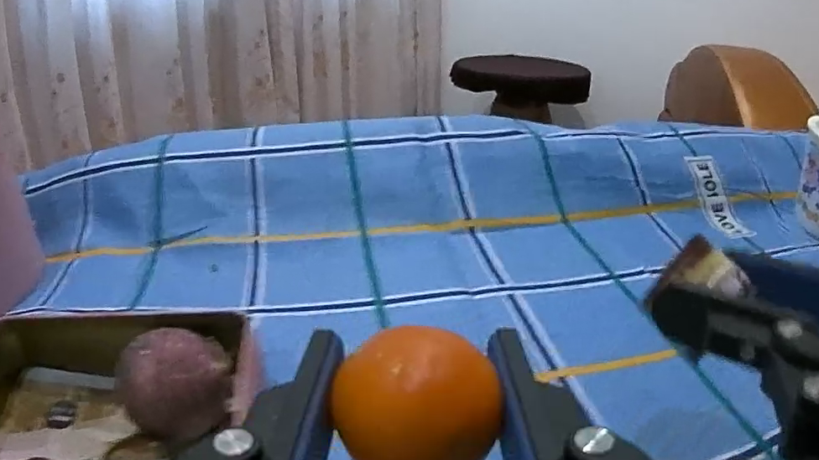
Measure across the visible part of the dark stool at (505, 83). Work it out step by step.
Real size ≈ 59.0 cm
Edge pixels: (450, 75), (588, 97)
Size in pixels = sqrt((588 - 450)^2 + (97 - 75)^2) = 140 px
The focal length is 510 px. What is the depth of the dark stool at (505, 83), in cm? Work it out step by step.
Depth = focal length * real size / size in pixels = 510 * 59.0 / 140 = 214.9 cm
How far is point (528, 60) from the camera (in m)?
2.261
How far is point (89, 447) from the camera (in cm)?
18.5
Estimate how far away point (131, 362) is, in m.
0.180
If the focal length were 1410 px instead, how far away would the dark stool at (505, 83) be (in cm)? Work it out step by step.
Depth = focal length * real size / size in pixels = 1410 * 59.0 / 140 = 594.2 cm
